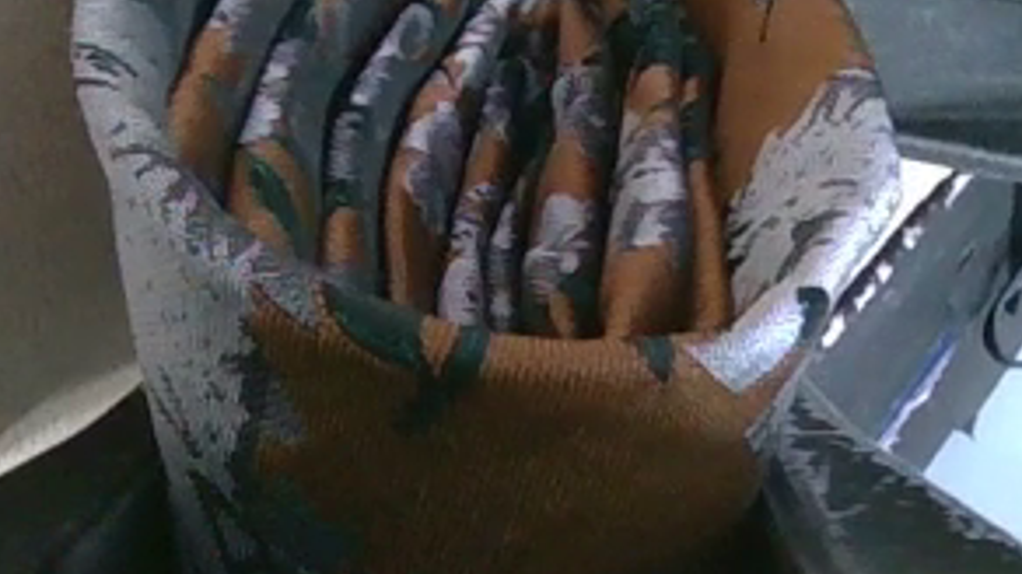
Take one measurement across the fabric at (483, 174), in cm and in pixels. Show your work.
True span: about 5.6 cm
Endpoints: (96, 143), (892, 207)
Span in the image = sqrt((892 - 96)^2 + (207 - 143)^2) = 799 px
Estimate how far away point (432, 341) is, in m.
0.088
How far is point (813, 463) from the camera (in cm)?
10.4
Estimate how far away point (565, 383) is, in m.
0.089
